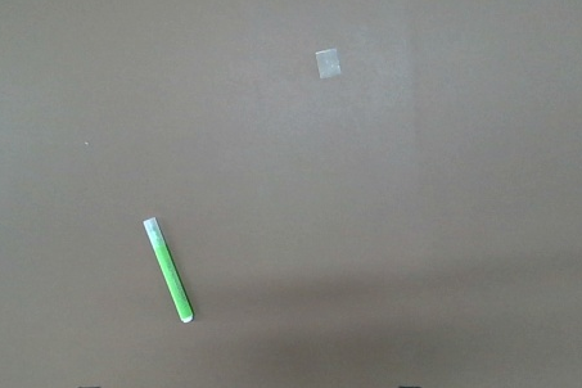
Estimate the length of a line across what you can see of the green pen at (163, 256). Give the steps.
Actual size: about 13.3 cm
Edge pixels: (149, 218), (189, 321)
Size in the image = sqrt((189 - 149)^2 + (321 - 218)^2) = 110 px
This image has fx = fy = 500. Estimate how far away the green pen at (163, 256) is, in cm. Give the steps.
Distance = focal length * actual size / size in the image = 500 * 13.3 / 110 = 60.5 cm
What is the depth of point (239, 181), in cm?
58.3
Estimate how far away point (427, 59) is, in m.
0.55
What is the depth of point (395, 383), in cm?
58.6
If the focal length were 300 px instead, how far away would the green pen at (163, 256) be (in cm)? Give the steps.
Distance = focal length * actual size / size in the image = 300 * 13.3 / 110 = 36.3 cm
